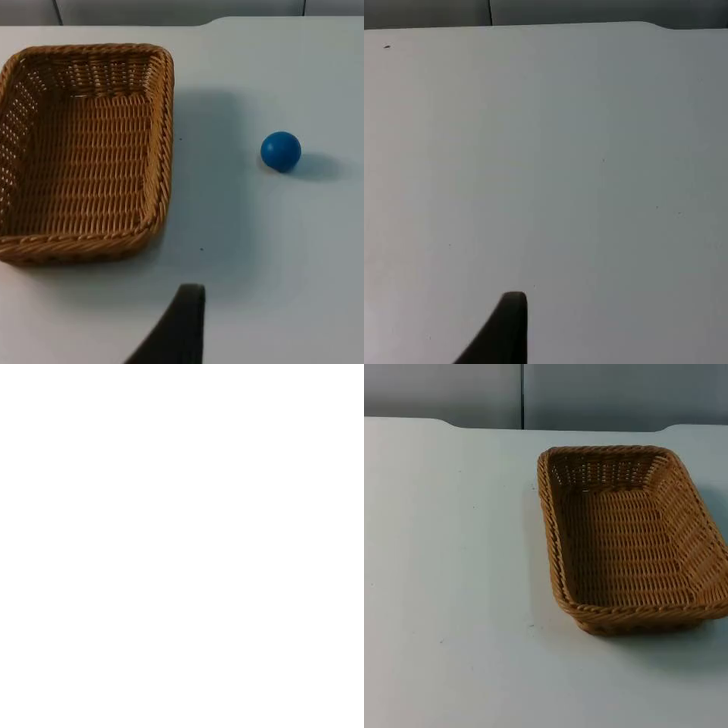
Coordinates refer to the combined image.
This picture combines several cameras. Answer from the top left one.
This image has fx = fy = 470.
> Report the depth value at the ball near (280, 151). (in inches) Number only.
19.5
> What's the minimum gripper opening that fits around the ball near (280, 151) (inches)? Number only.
1.7
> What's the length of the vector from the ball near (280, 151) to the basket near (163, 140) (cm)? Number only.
12.3
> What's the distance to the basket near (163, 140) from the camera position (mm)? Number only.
466
